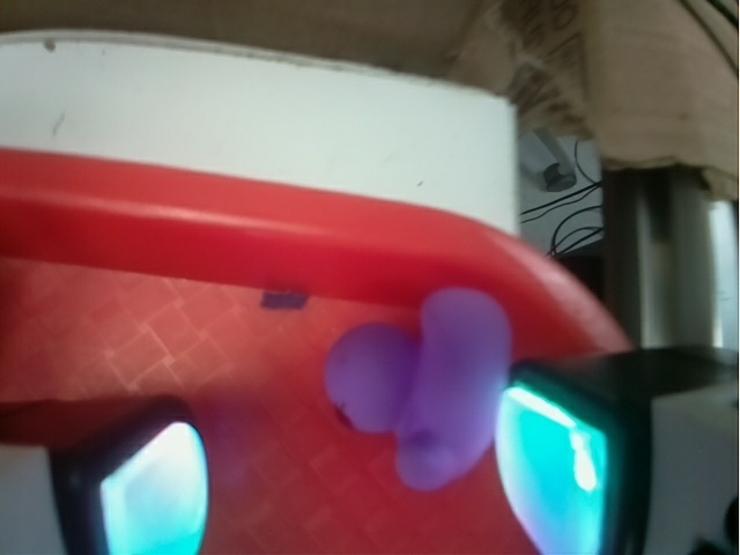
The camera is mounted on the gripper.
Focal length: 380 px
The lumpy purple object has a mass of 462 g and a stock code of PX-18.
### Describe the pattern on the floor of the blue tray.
The tray is red rather than blue, and its floor has a woven-looking pattern.

### Depth estimate for the point at column 135, row 205, please. Reply in plain English.
Somewhere near 64 mm.

### Less than 100 mm between the lens and the point at column 527, row 297? (yes/no)
Yes.

### Please give distance of the toy seen at column 422, row 387 from the point at column 268, row 501. Reply in plain English.
My estimate is 40 mm.

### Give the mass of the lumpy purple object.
The lumpy purple object has a mass of 462 g.

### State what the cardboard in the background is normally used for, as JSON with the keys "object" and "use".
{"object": "cardboard", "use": "packing, storing or shipping goods"}

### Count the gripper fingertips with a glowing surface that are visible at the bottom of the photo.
There are two glowing gripper fingertips visible.

